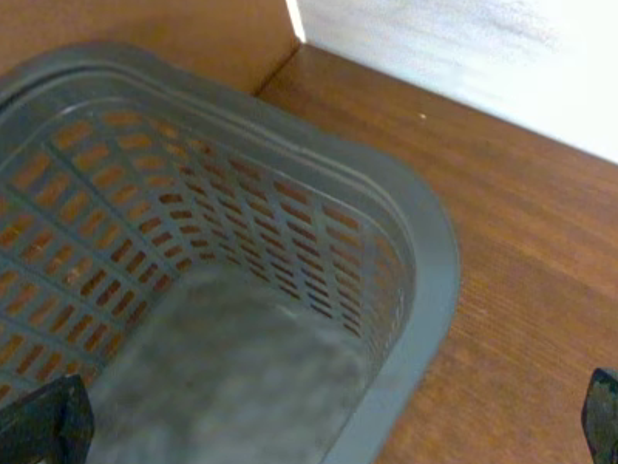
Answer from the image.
**Question:** Estimate how much forward motion is left before the fingertips come level with the grey perforated plastic basket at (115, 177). (in mm) Roughly is fine.
**Answer:** It's 301 mm.

**Question:** Is the target, the grey perforated plastic basket, left or right of where the fingers are?
**Answer:** It's left for the grey perforated plastic basket.

